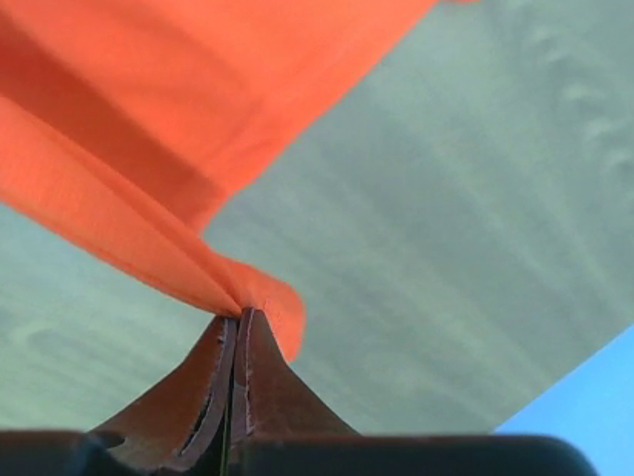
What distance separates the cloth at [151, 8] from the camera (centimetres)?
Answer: About 18.2 centimetres
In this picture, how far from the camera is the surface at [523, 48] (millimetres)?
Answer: About 235 millimetres
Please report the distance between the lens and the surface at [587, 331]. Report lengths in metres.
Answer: About 0.350 metres
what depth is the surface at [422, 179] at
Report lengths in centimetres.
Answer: About 25.3 centimetres
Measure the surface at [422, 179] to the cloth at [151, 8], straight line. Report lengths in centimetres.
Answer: About 12.5 centimetres
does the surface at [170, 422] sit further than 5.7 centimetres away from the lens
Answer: Yes
